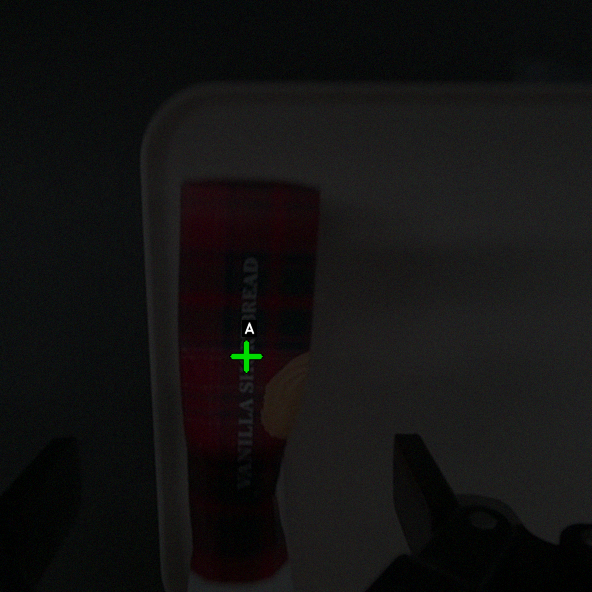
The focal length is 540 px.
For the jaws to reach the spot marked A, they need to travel 0 cm to the right, 3 cm up and 1 cm back.
